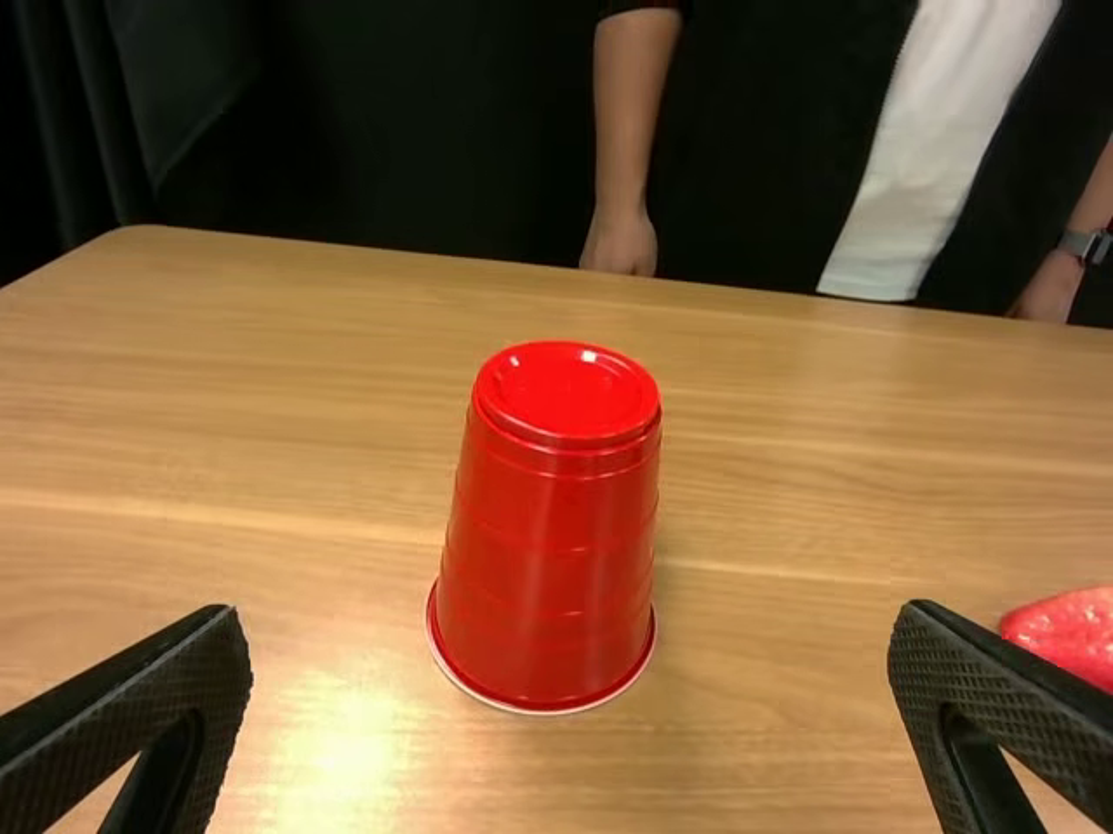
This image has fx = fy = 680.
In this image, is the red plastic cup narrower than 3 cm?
No
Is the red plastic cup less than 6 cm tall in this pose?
No
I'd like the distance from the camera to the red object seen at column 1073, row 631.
26.3 cm
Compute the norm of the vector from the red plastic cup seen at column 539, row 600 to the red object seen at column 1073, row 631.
21.2 cm
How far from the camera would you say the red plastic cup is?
22.7 cm
